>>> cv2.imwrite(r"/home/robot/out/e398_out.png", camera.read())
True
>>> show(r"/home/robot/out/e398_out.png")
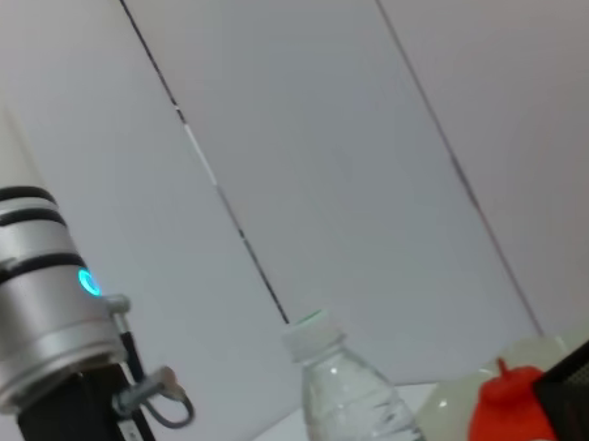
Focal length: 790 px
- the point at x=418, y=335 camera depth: 826 millimeters
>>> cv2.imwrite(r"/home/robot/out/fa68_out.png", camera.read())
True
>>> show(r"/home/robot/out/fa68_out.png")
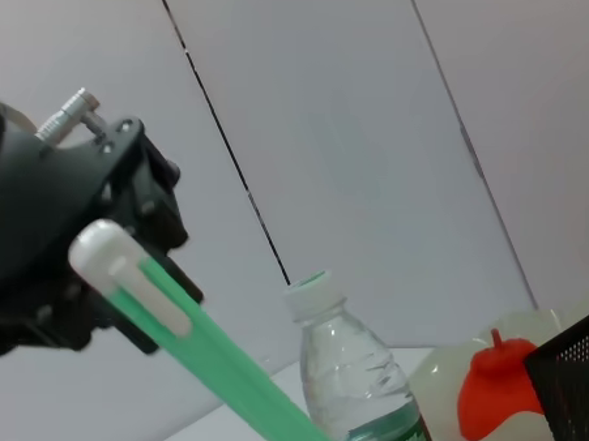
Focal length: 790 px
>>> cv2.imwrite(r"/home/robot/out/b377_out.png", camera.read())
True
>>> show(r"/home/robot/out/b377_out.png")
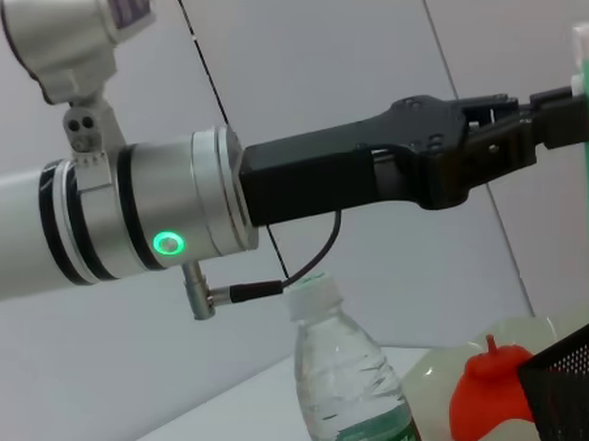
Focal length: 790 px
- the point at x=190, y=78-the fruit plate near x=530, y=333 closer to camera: the fruit plate near x=530, y=333
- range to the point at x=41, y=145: 914 millimeters
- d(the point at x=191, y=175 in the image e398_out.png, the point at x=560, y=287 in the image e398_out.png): 510 millimeters
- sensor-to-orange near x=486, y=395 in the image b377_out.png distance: 526 millimeters
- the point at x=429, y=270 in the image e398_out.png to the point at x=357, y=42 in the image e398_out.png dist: 227 millimeters
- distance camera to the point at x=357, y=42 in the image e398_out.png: 721 millimeters
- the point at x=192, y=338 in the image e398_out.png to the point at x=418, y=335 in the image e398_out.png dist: 291 millimeters
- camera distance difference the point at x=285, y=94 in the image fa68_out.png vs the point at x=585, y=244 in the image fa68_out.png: 253 millimeters
